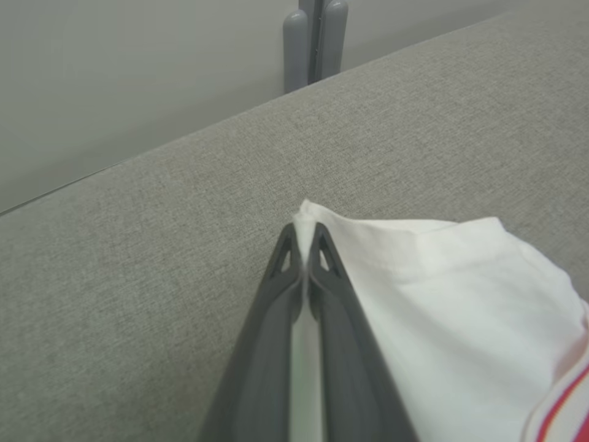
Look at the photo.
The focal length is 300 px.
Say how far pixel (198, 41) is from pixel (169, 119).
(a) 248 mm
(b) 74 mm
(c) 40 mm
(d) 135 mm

d

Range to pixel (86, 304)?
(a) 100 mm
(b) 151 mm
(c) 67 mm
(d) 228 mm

b

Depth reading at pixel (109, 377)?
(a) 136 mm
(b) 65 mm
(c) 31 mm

a

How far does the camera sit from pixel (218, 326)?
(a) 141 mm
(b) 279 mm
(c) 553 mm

a

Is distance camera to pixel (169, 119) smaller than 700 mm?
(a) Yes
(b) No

a

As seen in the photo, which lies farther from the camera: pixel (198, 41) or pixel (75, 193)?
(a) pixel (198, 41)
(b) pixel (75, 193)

a

